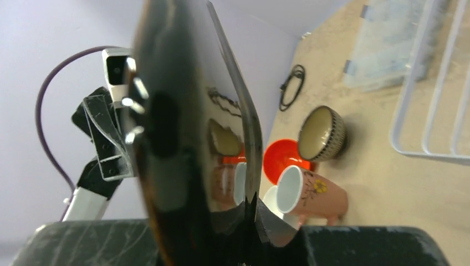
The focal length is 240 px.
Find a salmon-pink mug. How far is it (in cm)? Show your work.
Location: (310, 196)
Endpoints: (277, 186), (347, 205)
Apparent size = sqrt((347 - 277)^2 + (205 - 186)^2) = 73 px
True size: about 12.0 cm
Depth = focal length * true size / apparent size = 240 * 12.0 / 73 = 39.5 cm
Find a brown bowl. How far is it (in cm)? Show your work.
Location: (322, 134)
Endpoints: (306, 159), (337, 113)
Apparent size = sqrt((337 - 306)^2 + (159 - 113)^2) = 55 px
True size: about 10.1 cm
Depth = focal length * true size / apparent size = 240 * 10.1 / 55 = 44.1 cm
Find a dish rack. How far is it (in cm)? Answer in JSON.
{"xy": [433, 98], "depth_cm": 32.0}
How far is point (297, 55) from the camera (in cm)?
86.2
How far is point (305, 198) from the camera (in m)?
0.365
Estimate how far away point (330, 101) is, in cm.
56.0
